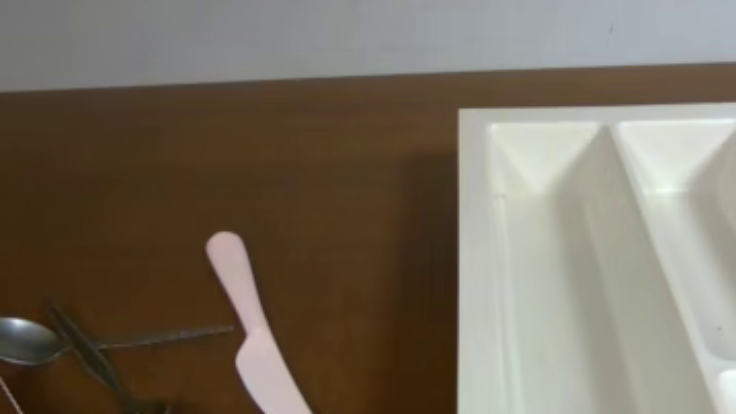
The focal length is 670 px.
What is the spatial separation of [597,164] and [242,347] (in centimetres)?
23.5

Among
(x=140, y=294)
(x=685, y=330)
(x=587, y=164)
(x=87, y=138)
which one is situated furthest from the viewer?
(x=87, y=138)

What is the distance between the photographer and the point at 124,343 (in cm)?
34.5

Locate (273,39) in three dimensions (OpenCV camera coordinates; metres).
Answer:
(-0.084, -0.149, 0.613)

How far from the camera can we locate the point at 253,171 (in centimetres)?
48.9

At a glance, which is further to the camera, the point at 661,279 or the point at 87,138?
the point at 87,138

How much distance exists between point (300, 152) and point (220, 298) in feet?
0.54

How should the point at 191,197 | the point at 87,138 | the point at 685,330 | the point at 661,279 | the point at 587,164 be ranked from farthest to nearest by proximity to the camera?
the point at 87,138 > the point at 191,197 > the point at 587,164 > the point at 661,279 > the point at 685,330

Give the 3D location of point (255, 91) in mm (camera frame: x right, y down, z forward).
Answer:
(-100, -102, 607)

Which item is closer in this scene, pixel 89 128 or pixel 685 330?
pixel 685 330

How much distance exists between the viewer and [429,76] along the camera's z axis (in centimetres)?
60.2

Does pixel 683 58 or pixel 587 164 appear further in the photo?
pixel 683 58

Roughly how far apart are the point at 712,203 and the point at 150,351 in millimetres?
341

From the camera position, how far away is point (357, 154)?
0.49 m

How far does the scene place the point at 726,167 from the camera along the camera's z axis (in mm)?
399

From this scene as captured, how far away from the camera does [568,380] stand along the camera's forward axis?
30.2cm

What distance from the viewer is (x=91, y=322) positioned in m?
0.36

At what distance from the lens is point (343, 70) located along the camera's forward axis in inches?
24.45

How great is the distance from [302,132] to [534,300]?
0.26 meters

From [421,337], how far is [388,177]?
6.22 inches

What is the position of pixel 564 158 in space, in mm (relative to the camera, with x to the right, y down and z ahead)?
(123, -30, 414)

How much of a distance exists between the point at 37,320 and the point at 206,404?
12.6 cm

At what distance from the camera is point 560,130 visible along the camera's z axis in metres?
0.41
